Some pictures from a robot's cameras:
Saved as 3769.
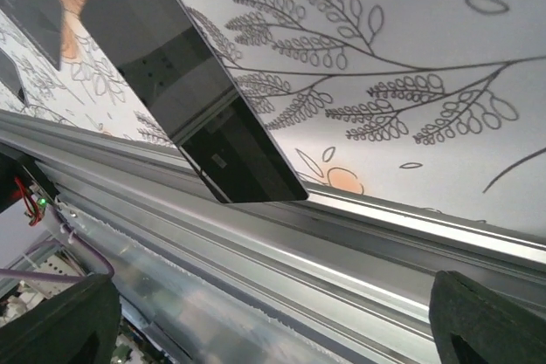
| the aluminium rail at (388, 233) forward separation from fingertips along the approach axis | 1.7 centimeters. |
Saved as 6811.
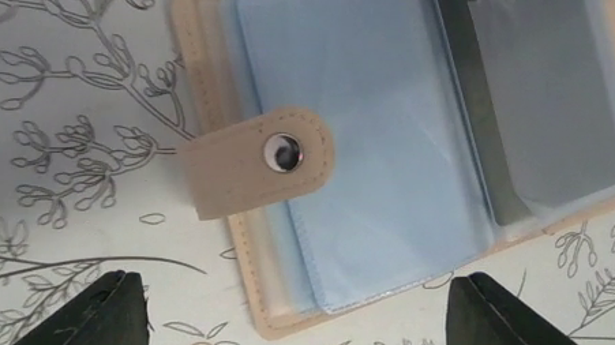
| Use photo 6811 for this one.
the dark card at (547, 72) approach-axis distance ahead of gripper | 10.8 centimeters. |
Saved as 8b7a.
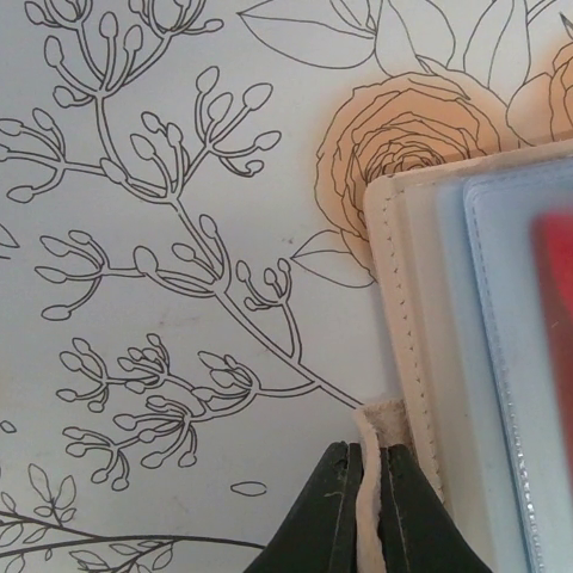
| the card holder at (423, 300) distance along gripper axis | 1.5 centimeters. |
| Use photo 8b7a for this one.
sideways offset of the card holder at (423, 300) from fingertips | Right: 1.0 centimeters. |
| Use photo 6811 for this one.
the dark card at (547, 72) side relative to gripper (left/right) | Right. |
